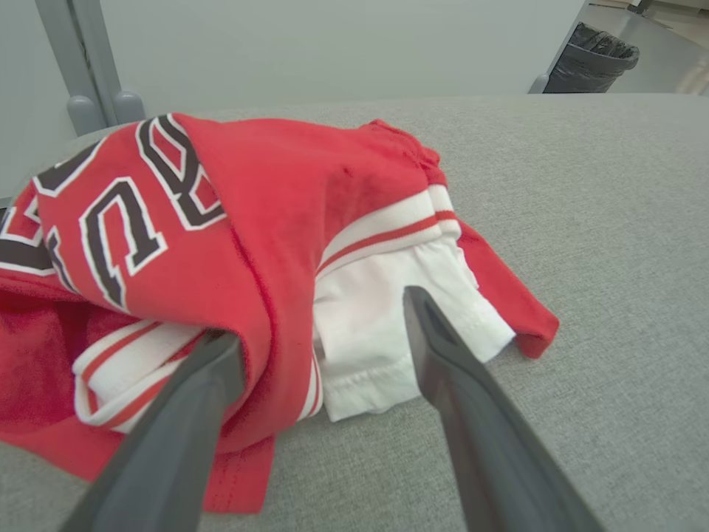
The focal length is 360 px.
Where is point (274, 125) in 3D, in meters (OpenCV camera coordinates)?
(-0.038, -0.067, 0.170)

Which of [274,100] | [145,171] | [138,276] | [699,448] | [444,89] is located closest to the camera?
[138,276]

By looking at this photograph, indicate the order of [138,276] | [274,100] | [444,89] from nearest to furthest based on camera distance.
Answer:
[138,276] < [274,100] < [444,89]

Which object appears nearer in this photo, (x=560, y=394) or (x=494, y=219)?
(x=560, y=394)

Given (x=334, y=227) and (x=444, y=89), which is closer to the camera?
(x=334, y=227)

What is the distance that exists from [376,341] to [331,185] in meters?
0.072

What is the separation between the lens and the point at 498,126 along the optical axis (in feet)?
1.292

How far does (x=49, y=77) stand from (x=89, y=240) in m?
0.550

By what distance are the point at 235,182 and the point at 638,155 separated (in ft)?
1.464

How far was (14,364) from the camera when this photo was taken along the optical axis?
4.92 inches

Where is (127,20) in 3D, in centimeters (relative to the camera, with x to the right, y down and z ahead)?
(-31.9, -34.8, 46.8)

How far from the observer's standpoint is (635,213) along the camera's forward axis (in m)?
0.324

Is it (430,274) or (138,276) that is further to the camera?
(430,274)

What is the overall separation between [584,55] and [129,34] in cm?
105.7

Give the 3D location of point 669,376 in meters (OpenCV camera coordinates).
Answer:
(0.184, 0.065, 0.224)

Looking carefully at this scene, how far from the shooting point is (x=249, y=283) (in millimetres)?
110

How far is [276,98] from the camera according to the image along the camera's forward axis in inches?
25.94

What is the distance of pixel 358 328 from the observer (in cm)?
16.6

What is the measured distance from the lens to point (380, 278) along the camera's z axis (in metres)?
0.174

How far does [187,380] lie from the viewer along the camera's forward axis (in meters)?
0.074

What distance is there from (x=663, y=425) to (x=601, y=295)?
0.270 feet

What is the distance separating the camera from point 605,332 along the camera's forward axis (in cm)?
23.4

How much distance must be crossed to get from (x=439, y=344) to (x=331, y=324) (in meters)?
0.084
